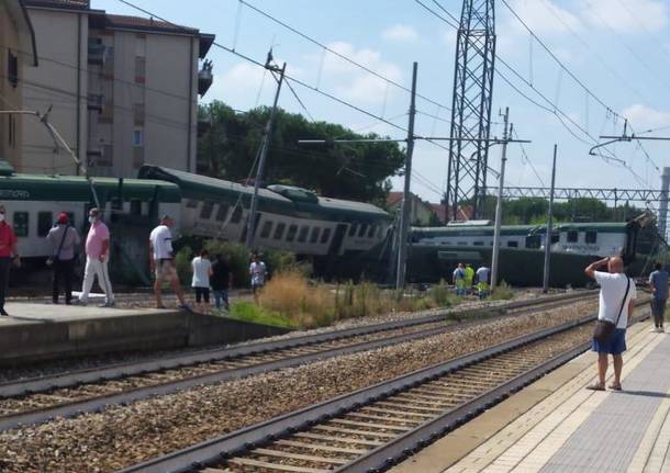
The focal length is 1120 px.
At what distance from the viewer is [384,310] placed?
1283 inches

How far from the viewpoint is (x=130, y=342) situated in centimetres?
1723

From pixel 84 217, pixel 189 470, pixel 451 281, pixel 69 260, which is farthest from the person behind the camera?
pixel 451 281

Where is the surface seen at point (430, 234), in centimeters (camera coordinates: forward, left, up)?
(6662, -567, 13)

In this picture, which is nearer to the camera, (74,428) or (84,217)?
(74,428)

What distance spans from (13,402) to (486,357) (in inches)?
362

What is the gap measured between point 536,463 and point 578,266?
5690 centimetres

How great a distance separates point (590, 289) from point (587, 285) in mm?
2913

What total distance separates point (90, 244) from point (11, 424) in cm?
845

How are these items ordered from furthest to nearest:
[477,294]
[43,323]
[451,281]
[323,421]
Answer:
[451,281]
[477,294]
[43,323]
[323,421]

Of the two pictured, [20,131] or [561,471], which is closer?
[561,471]

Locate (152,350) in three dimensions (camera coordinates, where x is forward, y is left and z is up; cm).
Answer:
(1783, 292, -183)

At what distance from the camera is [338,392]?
13492 mm

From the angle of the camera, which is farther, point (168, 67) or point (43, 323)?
point (168, 67)

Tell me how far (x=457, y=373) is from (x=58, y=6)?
147ft

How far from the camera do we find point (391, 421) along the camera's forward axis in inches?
454

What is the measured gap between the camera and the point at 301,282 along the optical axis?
2839cm

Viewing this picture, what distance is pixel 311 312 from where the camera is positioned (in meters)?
27.2

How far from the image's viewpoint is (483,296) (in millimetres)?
45125

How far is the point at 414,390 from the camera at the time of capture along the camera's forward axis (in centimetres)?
1410

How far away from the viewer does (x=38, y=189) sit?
3228 cm

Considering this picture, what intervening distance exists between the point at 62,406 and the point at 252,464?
2.88 meters

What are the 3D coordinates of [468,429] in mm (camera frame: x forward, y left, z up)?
(11016, -1318, -1909)
